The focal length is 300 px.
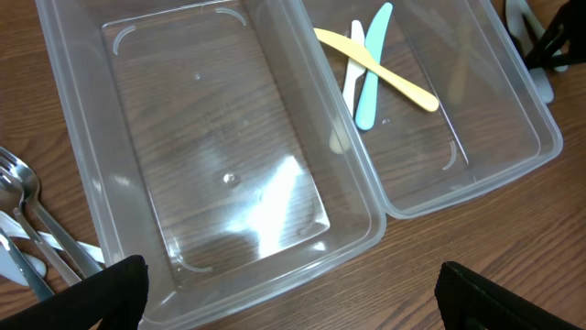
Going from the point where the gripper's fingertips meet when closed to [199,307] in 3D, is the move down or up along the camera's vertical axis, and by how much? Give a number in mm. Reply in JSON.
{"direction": "down", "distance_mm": 59}

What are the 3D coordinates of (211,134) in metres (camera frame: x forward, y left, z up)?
(0.311, 0.087, 0.033)

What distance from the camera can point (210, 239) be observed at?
0.944 ft

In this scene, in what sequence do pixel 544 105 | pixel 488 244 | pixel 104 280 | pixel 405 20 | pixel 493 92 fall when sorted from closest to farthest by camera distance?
pixel 104 280, pixel 544 105, pixel 493 92, pixel 488 244, pixel 405 20

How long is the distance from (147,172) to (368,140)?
23.6 cm

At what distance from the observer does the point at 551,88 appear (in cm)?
39.8

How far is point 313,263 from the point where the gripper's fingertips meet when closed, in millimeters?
115

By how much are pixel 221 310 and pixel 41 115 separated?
26.7 cm

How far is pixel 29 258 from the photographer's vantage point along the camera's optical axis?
254 millimetres

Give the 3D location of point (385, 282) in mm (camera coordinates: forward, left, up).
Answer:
(307, -94, -121)

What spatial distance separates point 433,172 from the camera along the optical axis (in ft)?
1.125

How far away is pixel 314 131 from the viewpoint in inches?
11.55

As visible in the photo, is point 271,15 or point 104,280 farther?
point 271,15

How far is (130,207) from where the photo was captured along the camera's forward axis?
0.234 m

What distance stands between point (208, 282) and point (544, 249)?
1.247 feet

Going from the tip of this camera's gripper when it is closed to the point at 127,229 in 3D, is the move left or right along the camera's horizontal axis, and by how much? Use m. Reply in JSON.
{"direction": "left", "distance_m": 0.120}

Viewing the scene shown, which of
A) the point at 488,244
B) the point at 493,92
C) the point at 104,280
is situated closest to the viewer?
the point at 104,280

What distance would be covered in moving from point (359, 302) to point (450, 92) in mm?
260

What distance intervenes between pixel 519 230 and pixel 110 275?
0.414 m

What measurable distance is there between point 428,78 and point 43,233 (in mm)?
438

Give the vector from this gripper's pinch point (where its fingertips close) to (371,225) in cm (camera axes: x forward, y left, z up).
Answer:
(12.3, -5.7, -1.0)

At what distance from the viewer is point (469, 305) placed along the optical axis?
78mm

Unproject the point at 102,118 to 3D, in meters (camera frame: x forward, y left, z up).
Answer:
(0.237, 0.155, 0.038)

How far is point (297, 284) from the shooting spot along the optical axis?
0.196m

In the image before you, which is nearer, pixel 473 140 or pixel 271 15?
pixel 271 15

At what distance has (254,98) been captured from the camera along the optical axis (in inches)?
12.89

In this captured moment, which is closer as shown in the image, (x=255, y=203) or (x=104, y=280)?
(x=104, y=280)
